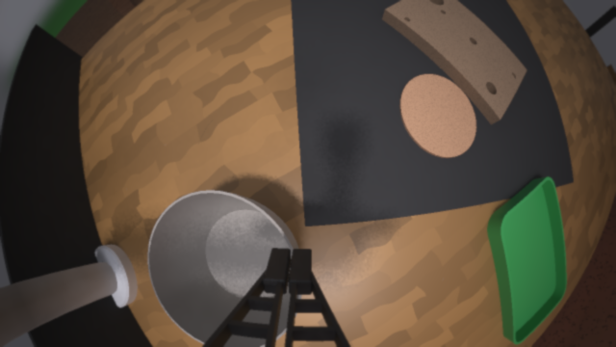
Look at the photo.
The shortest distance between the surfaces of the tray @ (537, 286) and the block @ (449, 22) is 9.8 centimetres.
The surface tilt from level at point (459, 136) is 0°.
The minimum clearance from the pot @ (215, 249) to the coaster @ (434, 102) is 15.7 centimetres.
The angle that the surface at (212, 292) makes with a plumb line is 16°.
